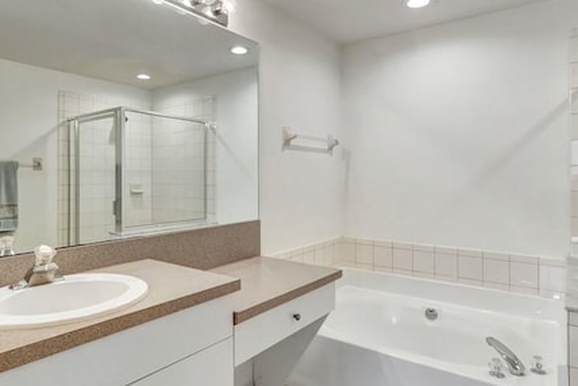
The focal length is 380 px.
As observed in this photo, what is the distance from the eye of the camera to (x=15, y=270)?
4.09 ft

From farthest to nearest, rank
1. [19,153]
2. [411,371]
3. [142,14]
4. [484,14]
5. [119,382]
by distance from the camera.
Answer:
[484,14] > [411,371] > [142,14] > [19,153] > [119,382]

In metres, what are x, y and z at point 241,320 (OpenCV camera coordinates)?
(-0.17, 0.43, 1.31)

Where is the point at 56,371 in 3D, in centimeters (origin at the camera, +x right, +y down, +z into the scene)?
(-52, 39, 84)

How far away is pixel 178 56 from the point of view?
1.81 meters

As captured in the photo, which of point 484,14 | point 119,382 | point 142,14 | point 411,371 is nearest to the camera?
point 119,382

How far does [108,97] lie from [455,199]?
7.35ft

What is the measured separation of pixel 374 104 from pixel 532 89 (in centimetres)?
100

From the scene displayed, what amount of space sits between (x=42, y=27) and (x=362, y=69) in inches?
88.2

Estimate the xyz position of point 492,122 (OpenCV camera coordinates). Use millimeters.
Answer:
(1308, -465, 2519)

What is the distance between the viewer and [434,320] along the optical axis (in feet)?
8.35

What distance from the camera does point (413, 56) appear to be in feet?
9.06

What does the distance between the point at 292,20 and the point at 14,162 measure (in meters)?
1.87

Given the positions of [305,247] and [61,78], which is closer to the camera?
[61,78]

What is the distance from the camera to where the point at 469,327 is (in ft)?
8.02

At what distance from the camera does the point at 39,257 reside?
3.86ft

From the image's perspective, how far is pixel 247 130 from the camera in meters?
2.15

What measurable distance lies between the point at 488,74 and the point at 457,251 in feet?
3.90

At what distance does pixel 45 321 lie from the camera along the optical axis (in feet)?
2.84

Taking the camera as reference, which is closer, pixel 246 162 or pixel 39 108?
pixel 39 108

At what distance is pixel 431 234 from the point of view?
2.77 metres

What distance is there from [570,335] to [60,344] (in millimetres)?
1754
